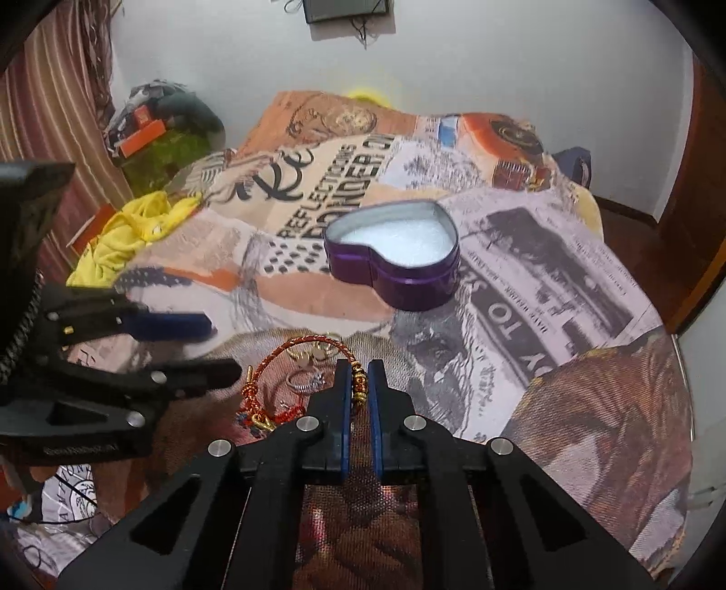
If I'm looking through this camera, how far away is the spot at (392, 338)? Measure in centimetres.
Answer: Roughly 17.0cm.
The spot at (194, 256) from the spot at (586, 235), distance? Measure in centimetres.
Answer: Around 39.2cm.
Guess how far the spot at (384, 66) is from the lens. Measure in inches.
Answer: I'd say 39.5in.
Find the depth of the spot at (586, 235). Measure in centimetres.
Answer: That's 21.6cm.
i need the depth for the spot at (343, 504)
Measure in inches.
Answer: The depth is 4.0in.
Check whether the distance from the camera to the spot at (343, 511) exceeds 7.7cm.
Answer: Yes
